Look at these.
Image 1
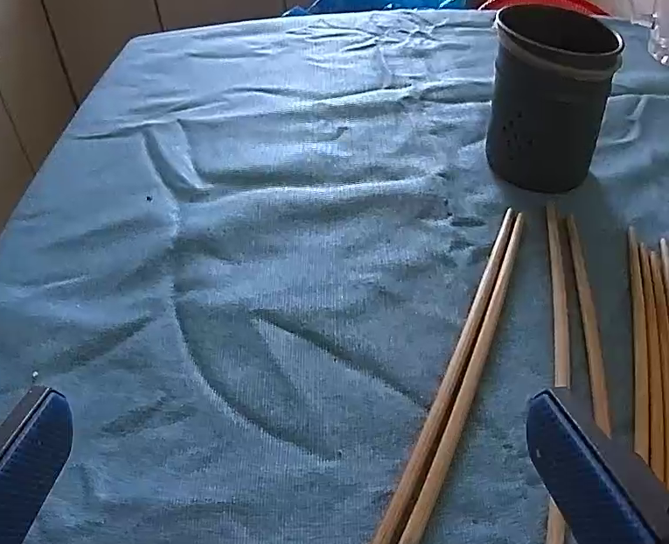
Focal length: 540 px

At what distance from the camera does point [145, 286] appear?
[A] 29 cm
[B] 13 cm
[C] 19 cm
[A] 29 cm
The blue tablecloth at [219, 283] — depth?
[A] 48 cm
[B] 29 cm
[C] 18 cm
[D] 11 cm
[B] 29 cm
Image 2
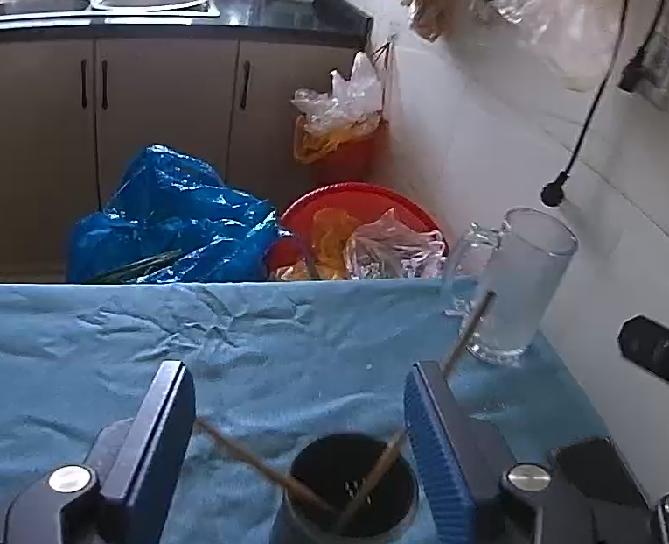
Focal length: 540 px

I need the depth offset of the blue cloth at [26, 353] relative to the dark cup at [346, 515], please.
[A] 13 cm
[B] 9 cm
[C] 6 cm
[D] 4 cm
[A] 13 cm
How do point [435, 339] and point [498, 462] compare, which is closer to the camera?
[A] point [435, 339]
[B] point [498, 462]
[B] point [498, 462]
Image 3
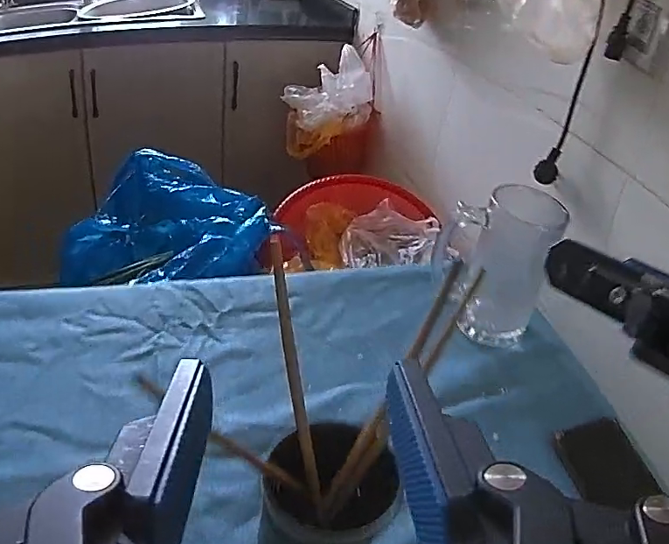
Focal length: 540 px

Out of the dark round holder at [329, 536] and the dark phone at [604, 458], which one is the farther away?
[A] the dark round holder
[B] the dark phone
[B] the dark phone
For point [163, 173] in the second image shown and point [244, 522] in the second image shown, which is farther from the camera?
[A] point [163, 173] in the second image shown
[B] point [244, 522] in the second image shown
[A] point [163, 173] in the second image shown
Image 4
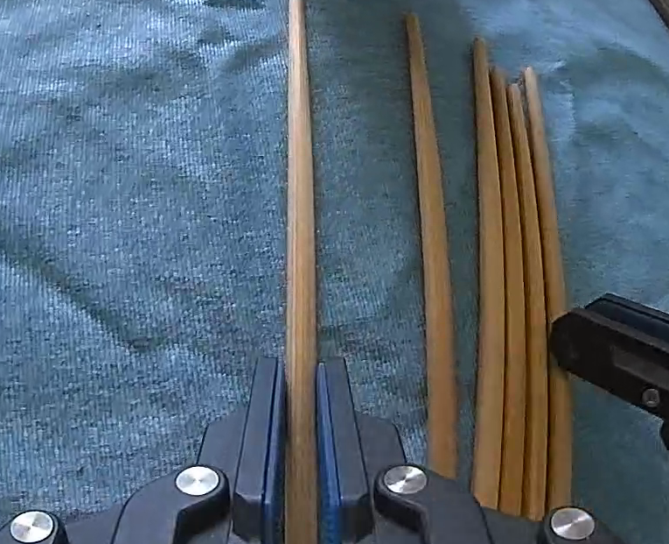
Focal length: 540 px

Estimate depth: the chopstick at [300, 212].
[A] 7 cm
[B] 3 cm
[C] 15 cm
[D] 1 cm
[C] 15 cm
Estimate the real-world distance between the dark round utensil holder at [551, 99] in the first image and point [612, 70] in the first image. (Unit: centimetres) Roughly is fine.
4 cm
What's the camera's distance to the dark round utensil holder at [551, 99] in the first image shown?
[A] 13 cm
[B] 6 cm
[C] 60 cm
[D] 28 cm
[D] 28 cm
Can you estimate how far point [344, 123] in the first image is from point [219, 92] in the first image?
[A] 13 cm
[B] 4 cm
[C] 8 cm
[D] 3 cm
[A] 13 cm
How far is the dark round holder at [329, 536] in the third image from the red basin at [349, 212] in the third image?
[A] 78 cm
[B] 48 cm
[A] 78 cm
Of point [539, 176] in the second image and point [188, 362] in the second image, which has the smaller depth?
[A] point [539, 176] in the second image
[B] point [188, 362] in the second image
[B] point [188, 362] in the second image
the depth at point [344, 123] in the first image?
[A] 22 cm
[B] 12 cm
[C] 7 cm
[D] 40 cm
[D] 40 cm
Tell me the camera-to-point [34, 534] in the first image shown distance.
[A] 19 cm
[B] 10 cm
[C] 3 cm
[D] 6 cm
[A] 19 cm
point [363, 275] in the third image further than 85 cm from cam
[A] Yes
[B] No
[B] No
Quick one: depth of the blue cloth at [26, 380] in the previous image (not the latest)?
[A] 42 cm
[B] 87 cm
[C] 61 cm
[A] 42 cm
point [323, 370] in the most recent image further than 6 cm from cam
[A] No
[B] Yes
[B] Yes
